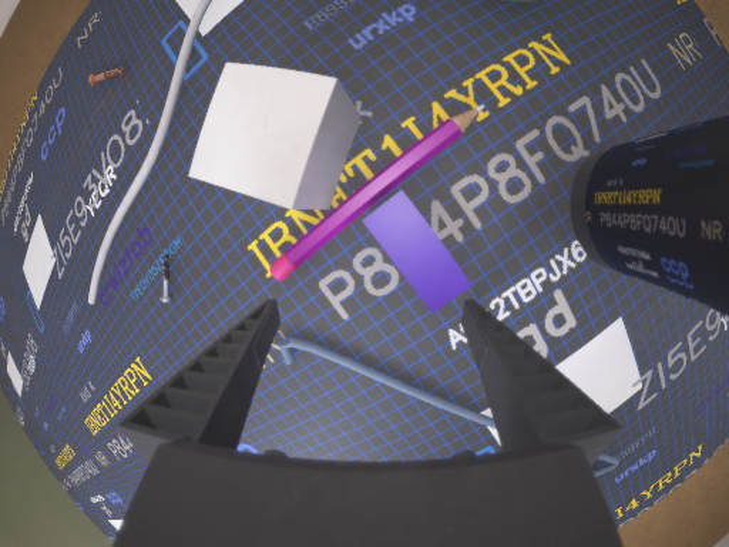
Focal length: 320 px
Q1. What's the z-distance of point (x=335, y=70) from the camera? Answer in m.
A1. 0.127

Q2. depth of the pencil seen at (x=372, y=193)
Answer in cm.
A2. 12.7

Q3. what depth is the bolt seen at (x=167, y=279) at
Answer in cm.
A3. 15.8

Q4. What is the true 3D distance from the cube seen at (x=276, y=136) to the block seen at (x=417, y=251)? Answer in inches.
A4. 2.7

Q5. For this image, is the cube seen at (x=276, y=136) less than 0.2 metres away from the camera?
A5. Yes.

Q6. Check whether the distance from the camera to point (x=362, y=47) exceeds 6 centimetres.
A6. Yes.

